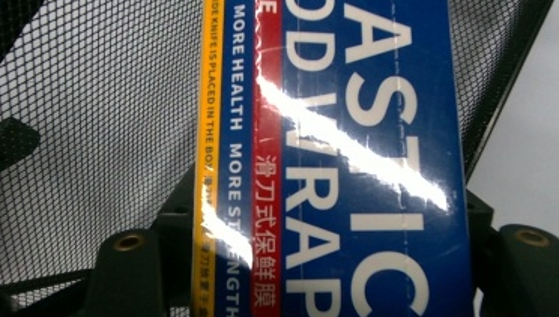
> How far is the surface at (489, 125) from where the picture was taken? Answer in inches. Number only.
5.3
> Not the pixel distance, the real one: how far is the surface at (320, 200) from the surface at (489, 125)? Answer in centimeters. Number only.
10.8
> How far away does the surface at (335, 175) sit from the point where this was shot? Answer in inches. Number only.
2.6
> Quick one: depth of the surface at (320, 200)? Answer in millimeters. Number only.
65
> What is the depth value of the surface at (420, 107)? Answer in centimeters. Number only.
6.6
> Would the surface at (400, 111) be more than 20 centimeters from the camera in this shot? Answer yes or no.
No
